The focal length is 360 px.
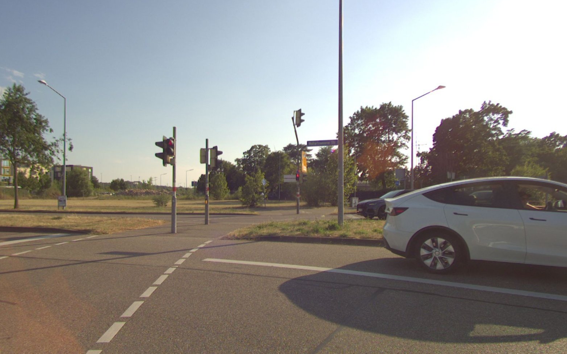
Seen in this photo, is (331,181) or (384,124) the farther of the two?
(384,124)

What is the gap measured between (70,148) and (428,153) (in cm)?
5608

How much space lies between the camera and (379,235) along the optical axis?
6597mm

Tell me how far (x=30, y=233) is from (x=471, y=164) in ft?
203

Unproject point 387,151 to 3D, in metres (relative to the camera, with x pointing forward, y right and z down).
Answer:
(76.39, 21.21, -5.00)

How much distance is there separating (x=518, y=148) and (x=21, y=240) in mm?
85171

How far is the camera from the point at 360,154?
7449 centimetres

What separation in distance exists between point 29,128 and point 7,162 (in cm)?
612

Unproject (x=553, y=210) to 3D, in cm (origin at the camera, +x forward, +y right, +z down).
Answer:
(562, 395, 49)

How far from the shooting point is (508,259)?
19.3 feet

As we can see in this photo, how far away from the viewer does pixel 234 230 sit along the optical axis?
12.6m

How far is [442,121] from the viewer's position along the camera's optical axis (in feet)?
219

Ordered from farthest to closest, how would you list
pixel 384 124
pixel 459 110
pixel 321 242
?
pixel 384 124
pixel 459 110
pixel 321 242

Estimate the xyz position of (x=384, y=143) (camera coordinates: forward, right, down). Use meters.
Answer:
(72.21, 19.51, -6.31)

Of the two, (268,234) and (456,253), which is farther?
(268,234)

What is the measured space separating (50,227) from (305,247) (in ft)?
29.6

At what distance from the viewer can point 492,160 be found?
55.3 m

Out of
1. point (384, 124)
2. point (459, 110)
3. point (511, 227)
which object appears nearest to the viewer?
point (511, 227)

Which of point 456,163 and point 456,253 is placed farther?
point 456,163

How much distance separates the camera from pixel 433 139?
218ft

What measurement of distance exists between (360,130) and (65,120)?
5640 cm

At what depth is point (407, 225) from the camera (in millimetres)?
6364

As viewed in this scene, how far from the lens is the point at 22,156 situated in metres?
31.4
